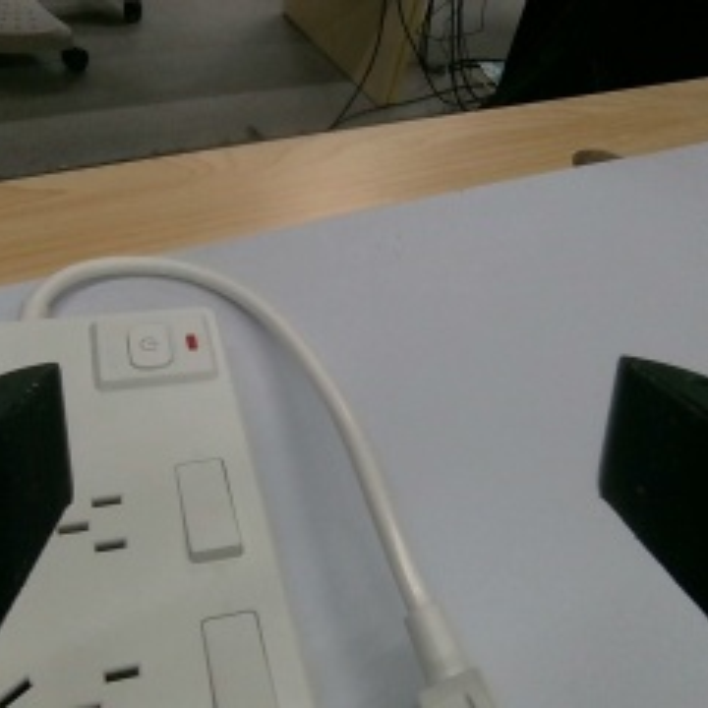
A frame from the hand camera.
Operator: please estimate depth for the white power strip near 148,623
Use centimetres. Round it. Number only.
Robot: 15
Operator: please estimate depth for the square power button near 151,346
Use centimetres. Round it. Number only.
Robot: 21
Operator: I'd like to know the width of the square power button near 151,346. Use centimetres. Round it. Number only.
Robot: 4
